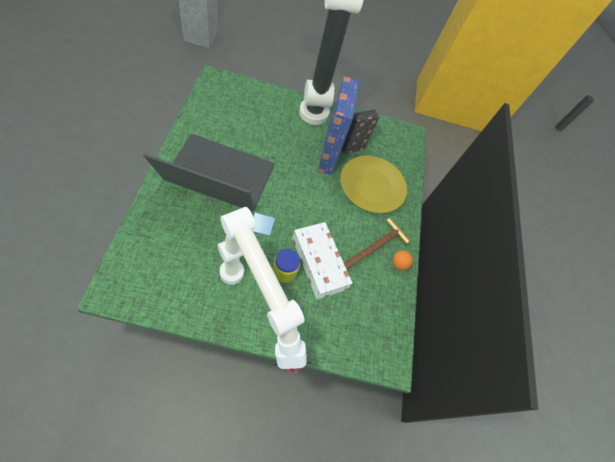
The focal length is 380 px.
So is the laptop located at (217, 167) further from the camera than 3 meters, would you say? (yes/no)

no

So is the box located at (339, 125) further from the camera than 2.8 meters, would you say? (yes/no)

no

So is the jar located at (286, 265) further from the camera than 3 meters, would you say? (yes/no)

no

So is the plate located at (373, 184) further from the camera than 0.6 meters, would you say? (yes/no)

yes

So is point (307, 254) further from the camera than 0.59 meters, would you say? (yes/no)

yes

